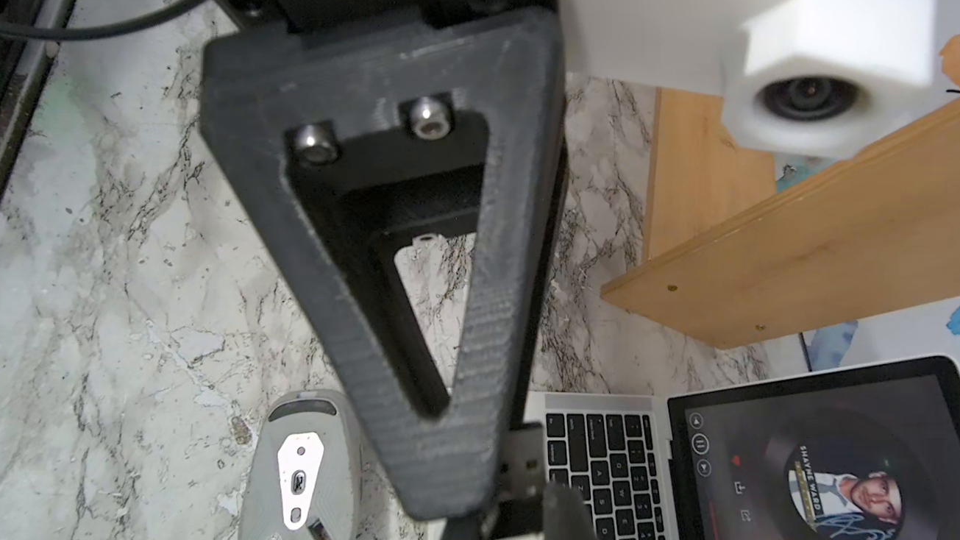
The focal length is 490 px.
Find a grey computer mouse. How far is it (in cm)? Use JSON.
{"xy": [296, 535], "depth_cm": 27.4}
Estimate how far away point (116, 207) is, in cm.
33.4
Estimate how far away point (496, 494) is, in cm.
9.2
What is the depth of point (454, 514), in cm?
8.4
